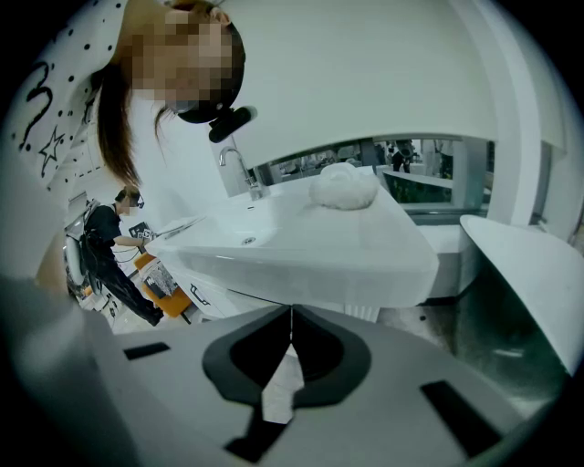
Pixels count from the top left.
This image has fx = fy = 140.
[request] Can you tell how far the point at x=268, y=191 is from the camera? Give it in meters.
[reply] It's about 0.627m away.
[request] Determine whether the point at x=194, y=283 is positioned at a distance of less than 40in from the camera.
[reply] Yep.
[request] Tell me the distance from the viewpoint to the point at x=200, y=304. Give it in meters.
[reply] It's roughly 0.647m from the lens.
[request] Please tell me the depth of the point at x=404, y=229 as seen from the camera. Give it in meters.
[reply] Somewhere near 0.121m.
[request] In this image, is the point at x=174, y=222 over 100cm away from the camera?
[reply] Nope.
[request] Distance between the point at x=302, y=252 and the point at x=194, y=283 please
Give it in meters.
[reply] They're about 0.545m apart.
